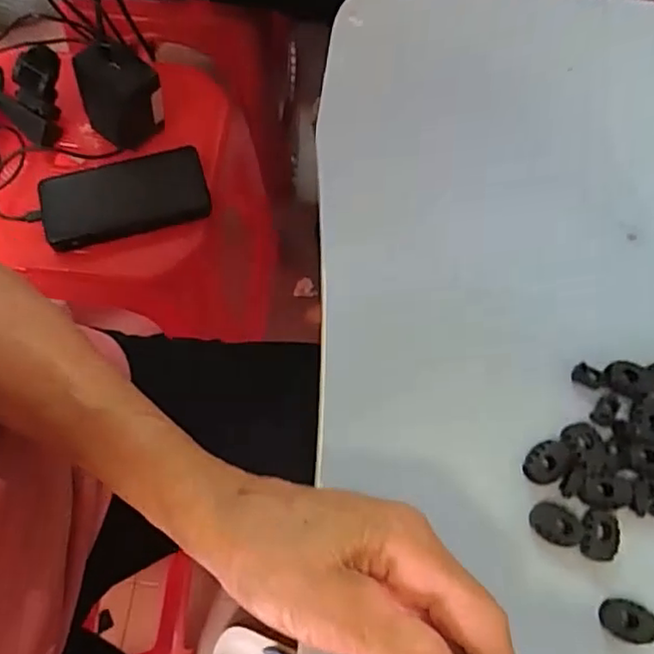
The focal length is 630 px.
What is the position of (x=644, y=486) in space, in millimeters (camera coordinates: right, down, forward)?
(145, 73, 301)

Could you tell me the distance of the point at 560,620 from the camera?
0.285 metres

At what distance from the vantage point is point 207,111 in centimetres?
64.1

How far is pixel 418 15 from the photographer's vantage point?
0.365 metres

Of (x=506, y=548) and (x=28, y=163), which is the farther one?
(x=28, y=163)

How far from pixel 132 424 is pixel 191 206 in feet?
1.208

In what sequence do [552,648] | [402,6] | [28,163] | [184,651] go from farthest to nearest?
[184,651] → [28,163] → [402,6] → [552,648]

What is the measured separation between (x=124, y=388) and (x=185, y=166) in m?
0.366

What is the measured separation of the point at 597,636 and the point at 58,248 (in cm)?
52.0

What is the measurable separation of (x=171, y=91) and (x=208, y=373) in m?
0.313

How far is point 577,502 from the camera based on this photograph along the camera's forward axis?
11.74 inches

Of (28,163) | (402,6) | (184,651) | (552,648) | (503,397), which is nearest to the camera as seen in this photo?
(552,648)

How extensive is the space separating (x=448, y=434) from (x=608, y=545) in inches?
3.22

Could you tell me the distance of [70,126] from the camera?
0.644 meters

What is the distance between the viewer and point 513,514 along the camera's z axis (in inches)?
11.68

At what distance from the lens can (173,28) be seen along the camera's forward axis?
781 mm

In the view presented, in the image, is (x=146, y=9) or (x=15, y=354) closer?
(x=15, y=354)

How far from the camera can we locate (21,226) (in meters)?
0.576

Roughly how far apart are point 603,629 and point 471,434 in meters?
0.097

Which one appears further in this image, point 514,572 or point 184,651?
point 184,651

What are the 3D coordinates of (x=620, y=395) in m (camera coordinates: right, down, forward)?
(0.141, 0.033, 0.314)

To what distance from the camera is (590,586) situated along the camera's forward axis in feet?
0.950

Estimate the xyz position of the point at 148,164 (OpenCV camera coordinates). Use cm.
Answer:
(-17.5, -15.9, 60.0)
